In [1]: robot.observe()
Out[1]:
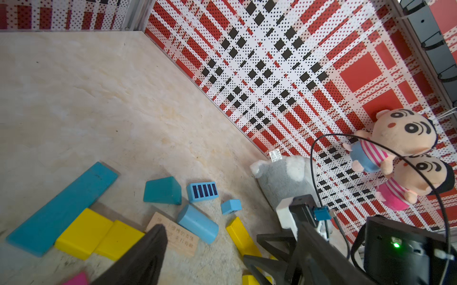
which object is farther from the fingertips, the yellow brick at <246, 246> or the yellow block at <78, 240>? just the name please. the yellow brick
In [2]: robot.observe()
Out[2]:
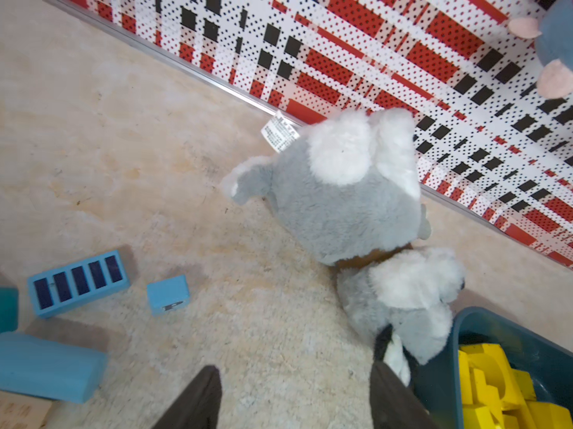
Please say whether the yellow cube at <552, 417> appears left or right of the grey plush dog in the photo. right
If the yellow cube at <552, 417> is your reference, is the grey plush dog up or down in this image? up
